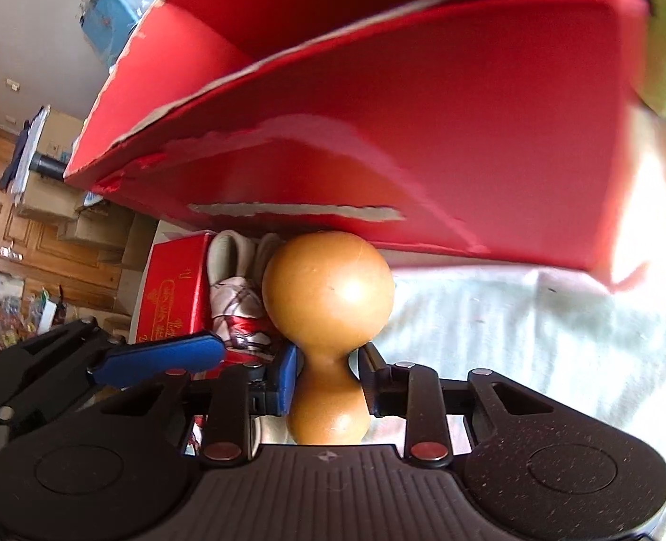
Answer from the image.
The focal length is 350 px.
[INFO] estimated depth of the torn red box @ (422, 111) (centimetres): 5.6
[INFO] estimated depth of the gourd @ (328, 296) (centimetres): 11.4
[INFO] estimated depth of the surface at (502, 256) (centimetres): 13.2
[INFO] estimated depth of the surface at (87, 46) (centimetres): 72.7
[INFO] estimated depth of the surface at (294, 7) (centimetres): 22.5
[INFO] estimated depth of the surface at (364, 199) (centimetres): 10.8
